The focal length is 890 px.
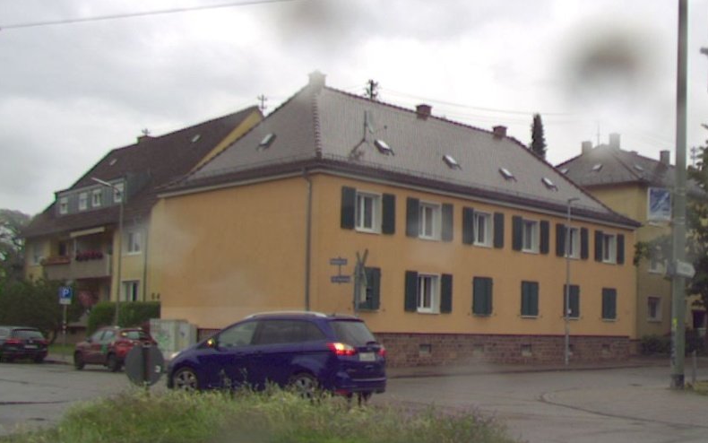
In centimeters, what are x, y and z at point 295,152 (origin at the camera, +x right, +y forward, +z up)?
(-206, 3333, 243)

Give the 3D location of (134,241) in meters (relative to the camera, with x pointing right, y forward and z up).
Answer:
(-11.61, 50.07, -1.15)

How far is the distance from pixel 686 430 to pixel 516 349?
24180mm

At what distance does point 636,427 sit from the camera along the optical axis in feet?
45.2

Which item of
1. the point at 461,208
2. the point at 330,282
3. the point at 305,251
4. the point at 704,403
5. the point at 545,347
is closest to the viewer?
the point at 704,403

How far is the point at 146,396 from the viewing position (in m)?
12.0

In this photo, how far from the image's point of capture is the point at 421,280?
34.0 m

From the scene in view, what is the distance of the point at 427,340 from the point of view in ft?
111

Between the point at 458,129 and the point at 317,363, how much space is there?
28.3 m

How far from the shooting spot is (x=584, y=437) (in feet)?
38.8

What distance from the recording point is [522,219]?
37.8 meters

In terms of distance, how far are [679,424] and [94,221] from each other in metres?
43.1

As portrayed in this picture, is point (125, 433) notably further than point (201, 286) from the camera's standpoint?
No

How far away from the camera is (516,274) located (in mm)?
37238

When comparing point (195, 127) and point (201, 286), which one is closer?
point (201, 286)

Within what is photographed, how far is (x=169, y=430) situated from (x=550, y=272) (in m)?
29.9

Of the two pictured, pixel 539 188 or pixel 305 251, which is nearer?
pixel 305 251

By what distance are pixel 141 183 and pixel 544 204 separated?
24.0m

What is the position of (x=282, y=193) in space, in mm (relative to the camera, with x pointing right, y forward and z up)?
(-2420, 32101, 936)

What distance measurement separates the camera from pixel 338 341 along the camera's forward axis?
607 inches

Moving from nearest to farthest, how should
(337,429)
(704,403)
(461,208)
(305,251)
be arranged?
1. (337,429)
2. (704,403)
3. (305,251)
4. (461,208)

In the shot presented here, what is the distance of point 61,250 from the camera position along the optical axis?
200 feet

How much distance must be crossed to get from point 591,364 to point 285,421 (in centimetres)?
3156
